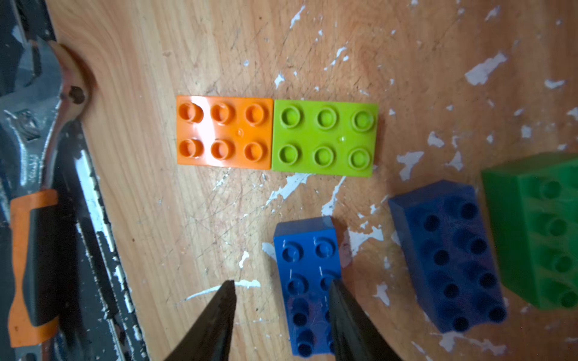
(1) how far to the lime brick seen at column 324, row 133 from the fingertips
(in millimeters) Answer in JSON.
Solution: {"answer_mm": 73}
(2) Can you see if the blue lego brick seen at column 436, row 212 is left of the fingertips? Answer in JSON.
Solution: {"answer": false}
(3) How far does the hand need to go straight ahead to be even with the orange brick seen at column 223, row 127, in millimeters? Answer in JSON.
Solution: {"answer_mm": 42}
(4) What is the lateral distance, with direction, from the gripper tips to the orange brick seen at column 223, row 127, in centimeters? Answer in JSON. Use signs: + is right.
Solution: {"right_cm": -3.2}
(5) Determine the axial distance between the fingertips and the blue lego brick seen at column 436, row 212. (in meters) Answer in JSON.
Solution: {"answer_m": 0.016}
